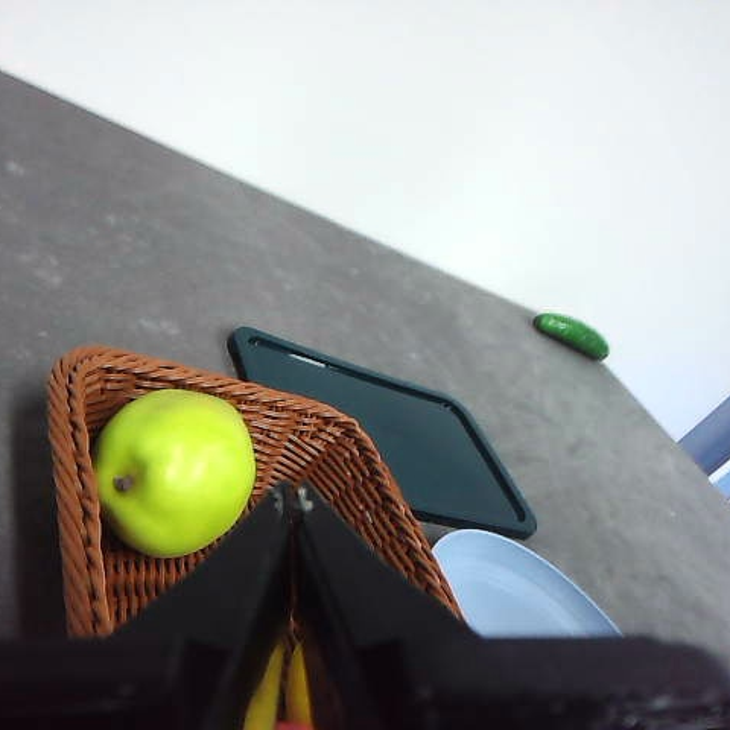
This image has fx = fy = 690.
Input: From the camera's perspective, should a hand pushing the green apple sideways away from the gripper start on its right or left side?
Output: right
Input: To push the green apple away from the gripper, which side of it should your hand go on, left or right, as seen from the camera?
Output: right
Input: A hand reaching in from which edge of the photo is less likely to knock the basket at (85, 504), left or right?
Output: right
